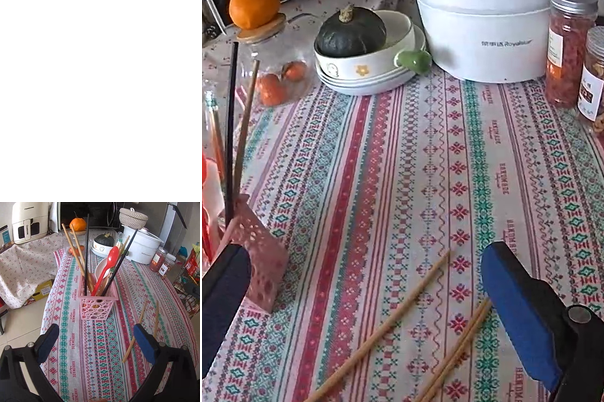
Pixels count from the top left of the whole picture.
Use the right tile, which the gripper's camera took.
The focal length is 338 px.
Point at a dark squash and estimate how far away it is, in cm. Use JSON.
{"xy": [359, 45], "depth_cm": 44.2}
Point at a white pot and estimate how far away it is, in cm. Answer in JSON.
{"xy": [491, 18], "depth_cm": 35.2}
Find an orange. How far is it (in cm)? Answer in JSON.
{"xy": [255, 7], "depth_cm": 44.0}
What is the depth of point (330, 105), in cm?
49.6
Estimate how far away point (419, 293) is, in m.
0.272
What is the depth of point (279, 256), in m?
0.315
